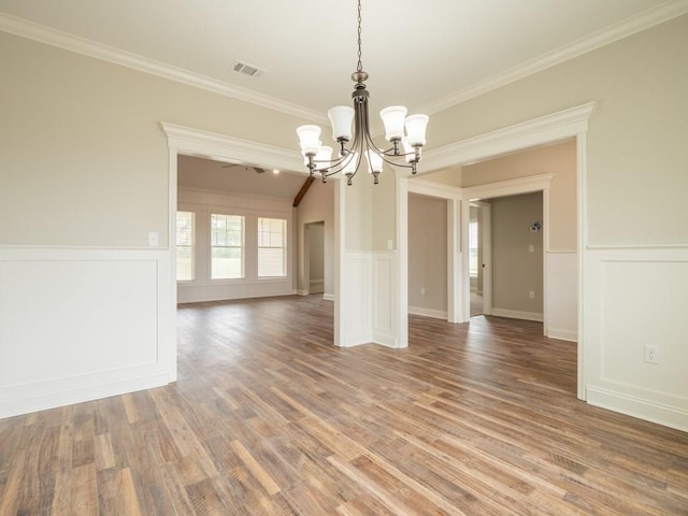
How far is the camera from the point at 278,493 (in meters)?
1.69

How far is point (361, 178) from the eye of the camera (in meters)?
4.75

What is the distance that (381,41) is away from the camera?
2809 mm

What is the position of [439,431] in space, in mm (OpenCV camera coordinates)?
(622, 1136, 2287)

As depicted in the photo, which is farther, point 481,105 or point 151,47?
point 481,105

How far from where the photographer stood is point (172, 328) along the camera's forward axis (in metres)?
3.25

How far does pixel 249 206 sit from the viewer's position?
9547 millimetres

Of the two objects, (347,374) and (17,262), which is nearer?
(17,262)

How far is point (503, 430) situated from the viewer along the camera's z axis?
2.29m

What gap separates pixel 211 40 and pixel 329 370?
3.12m

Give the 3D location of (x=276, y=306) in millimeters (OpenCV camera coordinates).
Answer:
(-1542, 1123, 8023)

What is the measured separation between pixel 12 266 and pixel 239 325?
11.5ft

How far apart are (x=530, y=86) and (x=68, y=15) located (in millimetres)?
3739

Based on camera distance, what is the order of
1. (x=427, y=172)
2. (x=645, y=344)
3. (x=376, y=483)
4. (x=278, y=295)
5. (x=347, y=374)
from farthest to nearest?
(x=278, y=295) > (x=427, y=172) > (x=347, y=374) > (x=645, y=344) > (x=376, y=483)

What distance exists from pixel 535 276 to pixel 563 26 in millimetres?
4652

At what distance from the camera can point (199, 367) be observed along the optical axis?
3643 millimetres

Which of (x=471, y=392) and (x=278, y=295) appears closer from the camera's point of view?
(x=471, y=392)

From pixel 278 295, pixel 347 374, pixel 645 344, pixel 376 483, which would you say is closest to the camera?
pixel 376 483

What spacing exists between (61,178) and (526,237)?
6.83m

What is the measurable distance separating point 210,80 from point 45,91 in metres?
1.31

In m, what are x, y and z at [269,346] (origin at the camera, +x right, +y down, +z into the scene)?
(-0.96, 1.13, 4.47)

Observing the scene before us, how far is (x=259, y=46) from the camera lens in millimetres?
2908

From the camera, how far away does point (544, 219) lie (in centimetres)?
514
